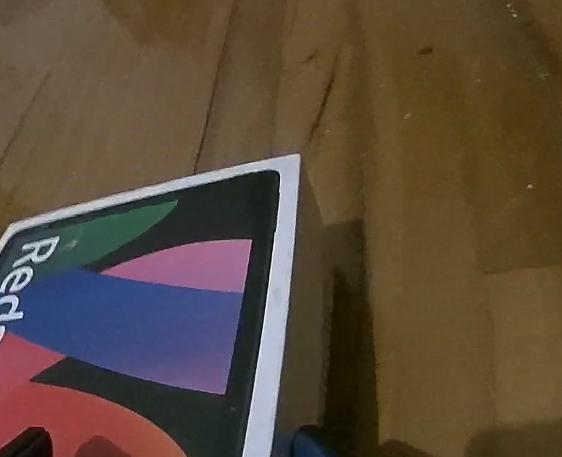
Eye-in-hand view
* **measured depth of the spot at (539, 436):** 6 in
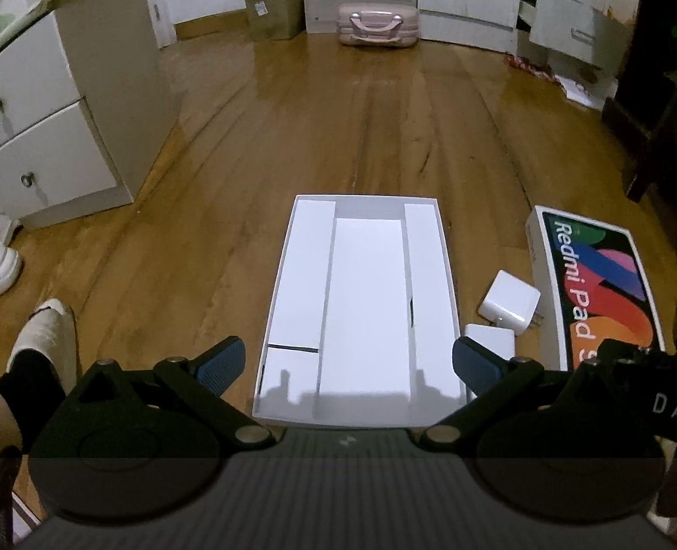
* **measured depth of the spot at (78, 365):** 9 in
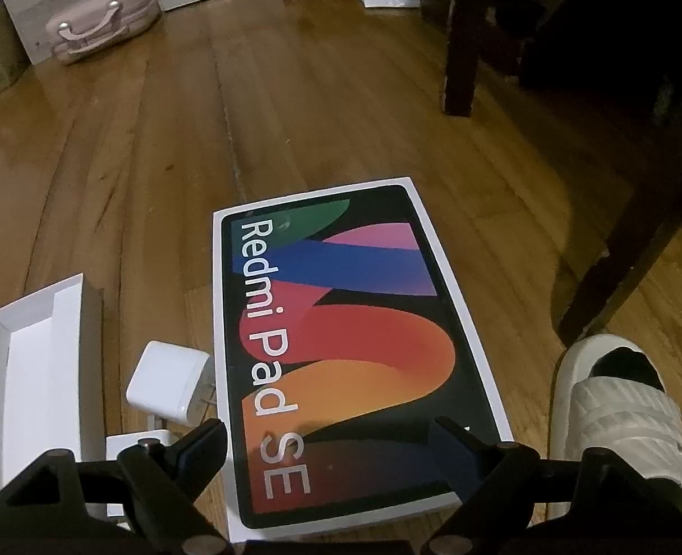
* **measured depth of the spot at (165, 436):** 9 in
